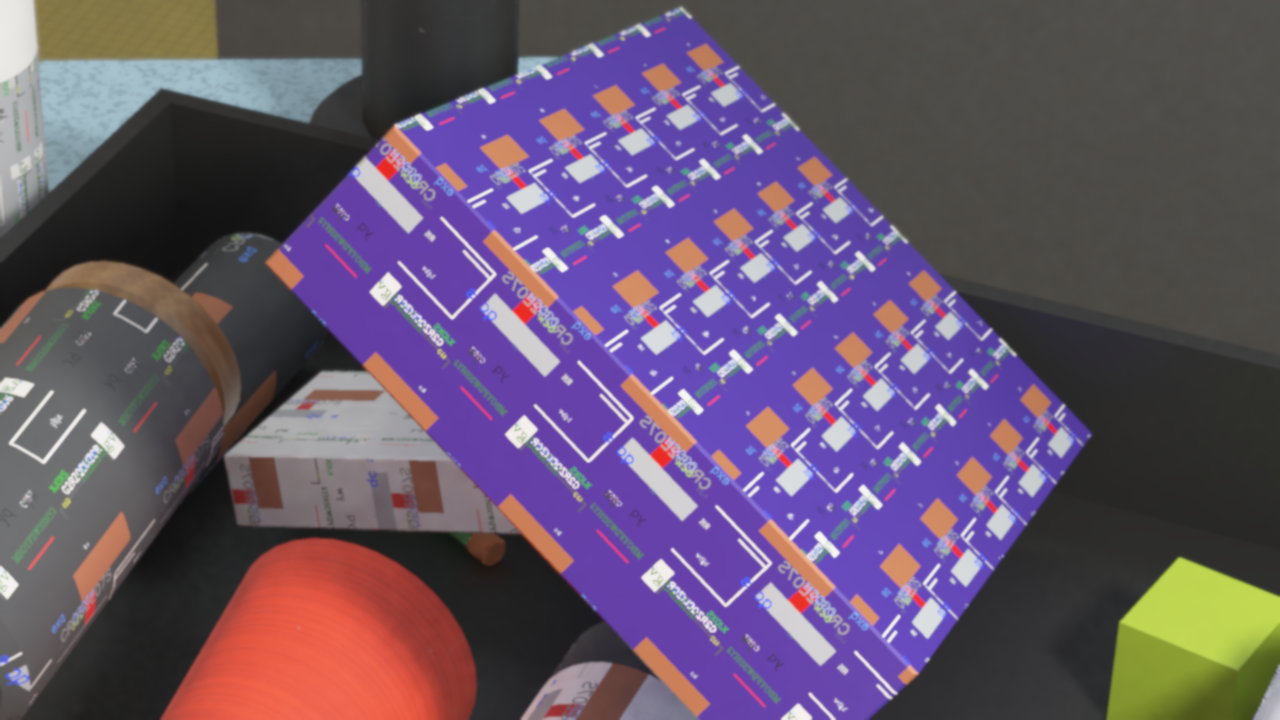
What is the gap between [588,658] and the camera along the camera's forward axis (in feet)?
3.481

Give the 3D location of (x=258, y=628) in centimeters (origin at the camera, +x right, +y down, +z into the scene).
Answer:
(-11.2, 7.9, 104.0)

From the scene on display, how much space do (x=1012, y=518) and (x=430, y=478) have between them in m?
0.193

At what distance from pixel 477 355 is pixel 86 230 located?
1.154 ft

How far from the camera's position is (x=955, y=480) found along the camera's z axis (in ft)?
3.470

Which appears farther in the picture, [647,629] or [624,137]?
[624,137]

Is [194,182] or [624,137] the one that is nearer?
[624,137]

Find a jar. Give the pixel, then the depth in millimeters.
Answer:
(95, 449), 1061 millimeters

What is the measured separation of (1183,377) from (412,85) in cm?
32.1

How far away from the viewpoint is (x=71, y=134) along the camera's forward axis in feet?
4.662

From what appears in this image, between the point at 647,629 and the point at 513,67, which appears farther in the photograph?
the point at 513,67

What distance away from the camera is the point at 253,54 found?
177.9cm

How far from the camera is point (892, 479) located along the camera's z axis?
3.343ft

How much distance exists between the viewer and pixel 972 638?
1.164 meters

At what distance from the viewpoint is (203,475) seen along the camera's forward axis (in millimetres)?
1200

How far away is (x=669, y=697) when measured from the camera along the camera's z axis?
1048 mm

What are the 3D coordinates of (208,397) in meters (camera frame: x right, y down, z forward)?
(-0.134, 0.012, 1.105)

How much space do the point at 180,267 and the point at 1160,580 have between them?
0.411 metres
